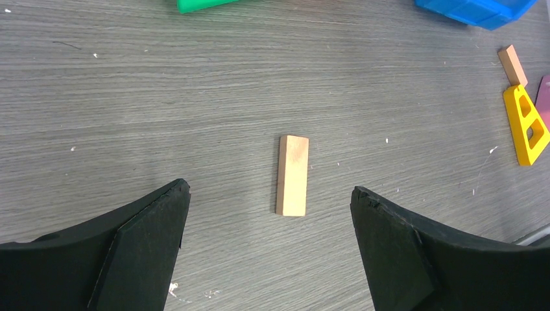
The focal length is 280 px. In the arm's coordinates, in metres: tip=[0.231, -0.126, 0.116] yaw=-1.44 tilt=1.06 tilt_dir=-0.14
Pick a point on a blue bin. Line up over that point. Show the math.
Blue bin: at (488, 14)
Spot straight below the gripper: (217, 191)
Error right in the image ~ 0.350 m
Error up in the image ~ 0.239 m
Image right, in the arm's axes = (cos(yaw), sin(yaw)) = (cos(-1.44), sin(-1.44)) = (0.130, -0.991)
Image up, in the arm's axes = (-sin(yaw), cos(yaw)) = (0.991, 0.130)
Move = error right * image right + error up * image up = 0.350 * (0.130, -0.991) + 0.239 * (0.991, 0.130) = (0.282, -0.316) m
New position = tip + move = (0.231, -0.126) + (0.282, -0.316) = (0.513, -0.442) m
Distance to move = sqrt(0.282**2 + (-0.316)**2) = 0.424 m
Lined up before moving (within 0.02 m)? 0.424 >= 0.02, so no
